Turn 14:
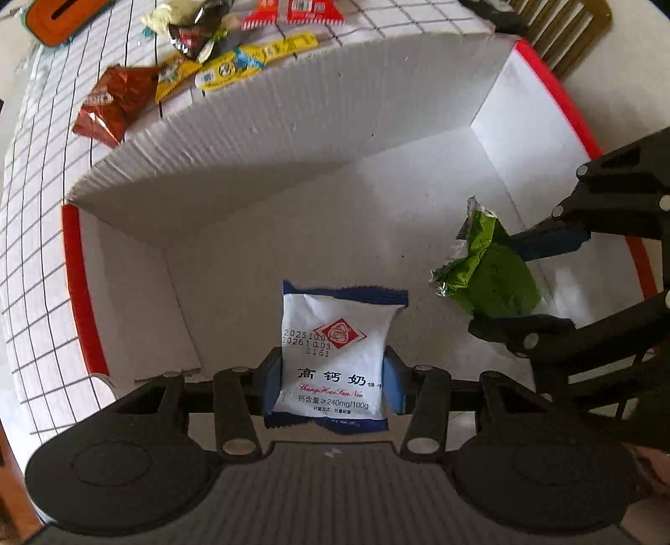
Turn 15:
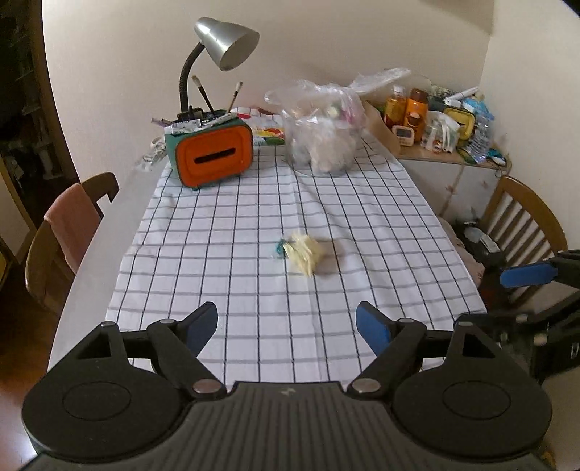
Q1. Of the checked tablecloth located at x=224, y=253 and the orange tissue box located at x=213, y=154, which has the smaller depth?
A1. checked tablecloth

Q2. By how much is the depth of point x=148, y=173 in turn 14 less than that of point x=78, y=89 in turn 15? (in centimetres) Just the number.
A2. 55.4

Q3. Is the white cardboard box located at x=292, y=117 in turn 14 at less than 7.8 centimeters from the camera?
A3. No.

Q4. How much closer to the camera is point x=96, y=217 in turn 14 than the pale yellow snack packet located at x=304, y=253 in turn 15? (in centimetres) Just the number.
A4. 30.0

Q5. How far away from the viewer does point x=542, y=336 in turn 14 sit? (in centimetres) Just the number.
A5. 10.1

